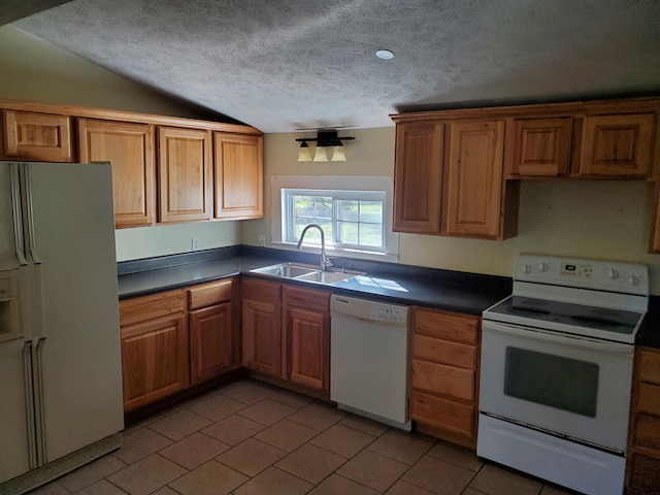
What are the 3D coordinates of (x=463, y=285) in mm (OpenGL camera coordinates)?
(908, -256, -3504)

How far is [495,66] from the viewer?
261 centimetres

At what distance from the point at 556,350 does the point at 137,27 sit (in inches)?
110

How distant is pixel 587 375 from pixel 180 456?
2247mm

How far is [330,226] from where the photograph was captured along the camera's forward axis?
4203 mm

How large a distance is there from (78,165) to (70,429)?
142cm

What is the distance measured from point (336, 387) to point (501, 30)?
7.77 feet

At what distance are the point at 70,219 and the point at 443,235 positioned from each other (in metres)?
2.16

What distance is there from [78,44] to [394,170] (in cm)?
214

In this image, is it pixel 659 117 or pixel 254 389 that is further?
pixel 254 389

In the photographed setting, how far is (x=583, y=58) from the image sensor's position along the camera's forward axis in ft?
7.84

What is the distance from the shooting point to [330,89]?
3.29m

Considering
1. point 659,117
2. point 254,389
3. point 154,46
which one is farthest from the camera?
point 254,389

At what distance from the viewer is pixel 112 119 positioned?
330 cm

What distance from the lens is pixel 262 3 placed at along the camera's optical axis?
2357 millimetres

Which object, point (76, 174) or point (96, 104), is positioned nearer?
point (76, 174)

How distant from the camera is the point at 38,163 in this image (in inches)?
101

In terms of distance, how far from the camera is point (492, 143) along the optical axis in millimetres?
3012

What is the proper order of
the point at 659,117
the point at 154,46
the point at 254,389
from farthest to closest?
the point at 254,389
the point at 154,46
the point at 659,117

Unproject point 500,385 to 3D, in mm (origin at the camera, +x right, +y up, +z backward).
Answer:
(928, -748, -2801)

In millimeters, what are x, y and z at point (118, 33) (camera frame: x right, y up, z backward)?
(-1201, 1212, -2920)

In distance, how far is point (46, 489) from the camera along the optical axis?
8.75 ft

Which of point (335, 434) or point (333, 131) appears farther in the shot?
point (333, 131)
